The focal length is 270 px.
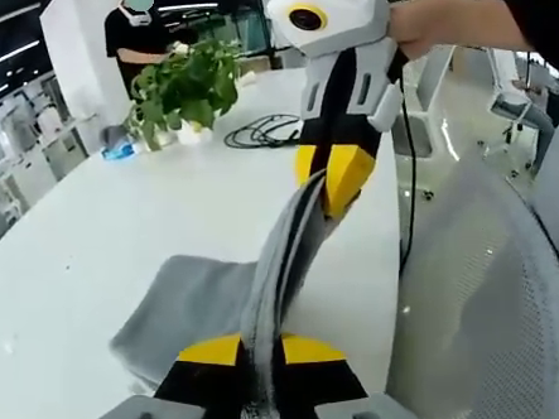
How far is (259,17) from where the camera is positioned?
1567 mm

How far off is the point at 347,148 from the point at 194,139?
0.70m

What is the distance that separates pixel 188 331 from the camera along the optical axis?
28.8 centimetres

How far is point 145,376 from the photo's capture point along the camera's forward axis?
24.6 cm

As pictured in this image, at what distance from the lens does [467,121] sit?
2.35 meters

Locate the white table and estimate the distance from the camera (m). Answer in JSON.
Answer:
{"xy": [66, 273], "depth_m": 0.411}

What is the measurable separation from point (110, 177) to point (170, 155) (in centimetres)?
22.0

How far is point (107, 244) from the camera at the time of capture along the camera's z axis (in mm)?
464

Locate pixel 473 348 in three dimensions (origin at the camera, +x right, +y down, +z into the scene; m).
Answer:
(0.217, 0.153, 0.208)

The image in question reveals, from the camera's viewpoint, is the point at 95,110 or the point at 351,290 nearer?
the point at 351,290

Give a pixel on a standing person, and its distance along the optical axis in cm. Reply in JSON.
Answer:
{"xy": [138, 23], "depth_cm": 119.5}

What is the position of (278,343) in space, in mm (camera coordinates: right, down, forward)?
(0, 54, 99)

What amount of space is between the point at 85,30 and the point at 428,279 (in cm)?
362.7

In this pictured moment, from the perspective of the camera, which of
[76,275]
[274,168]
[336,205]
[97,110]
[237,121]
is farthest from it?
[97,110]

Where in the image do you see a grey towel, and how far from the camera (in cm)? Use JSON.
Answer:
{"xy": [198, 304], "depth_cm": 31.9}

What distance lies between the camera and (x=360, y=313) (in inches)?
11.53

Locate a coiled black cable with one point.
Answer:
(265, 124)

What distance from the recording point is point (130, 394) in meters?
0.23

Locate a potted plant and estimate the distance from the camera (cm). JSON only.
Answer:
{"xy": [186, 83], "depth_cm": 61.9}

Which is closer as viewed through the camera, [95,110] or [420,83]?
[420,83]

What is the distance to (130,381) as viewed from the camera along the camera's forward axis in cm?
24.4

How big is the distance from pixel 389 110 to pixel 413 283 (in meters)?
0.23
